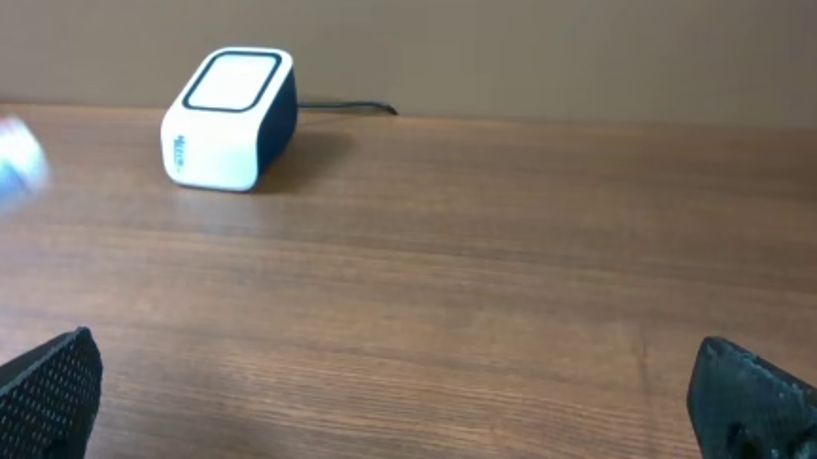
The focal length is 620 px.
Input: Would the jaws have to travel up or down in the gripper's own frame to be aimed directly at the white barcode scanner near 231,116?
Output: Down.
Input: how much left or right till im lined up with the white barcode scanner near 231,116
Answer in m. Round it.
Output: Left: 0.14 m.
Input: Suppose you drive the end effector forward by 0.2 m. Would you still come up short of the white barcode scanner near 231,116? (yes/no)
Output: Yes.
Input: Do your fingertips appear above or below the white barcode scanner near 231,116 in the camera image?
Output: Below.
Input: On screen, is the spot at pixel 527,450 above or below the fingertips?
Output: Below.
